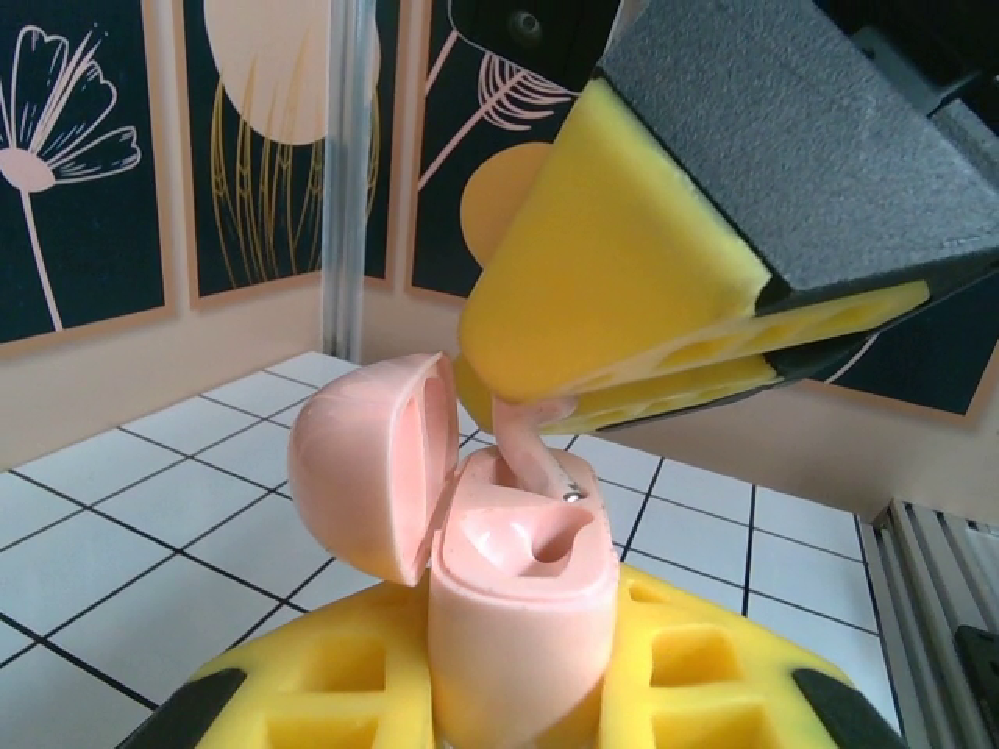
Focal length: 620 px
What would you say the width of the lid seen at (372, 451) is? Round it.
2 cm.

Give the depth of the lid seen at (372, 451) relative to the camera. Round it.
7 cm.

